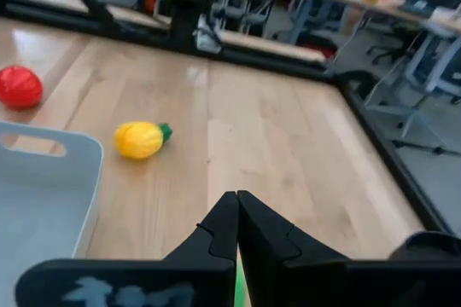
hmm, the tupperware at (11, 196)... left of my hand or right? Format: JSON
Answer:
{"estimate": "left"}
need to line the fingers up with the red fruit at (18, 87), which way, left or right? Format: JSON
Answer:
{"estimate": "left"}
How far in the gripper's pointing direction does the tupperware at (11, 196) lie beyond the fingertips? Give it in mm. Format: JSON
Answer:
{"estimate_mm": 147}
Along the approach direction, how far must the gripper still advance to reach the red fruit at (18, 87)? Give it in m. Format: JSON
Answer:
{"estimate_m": 0.257}
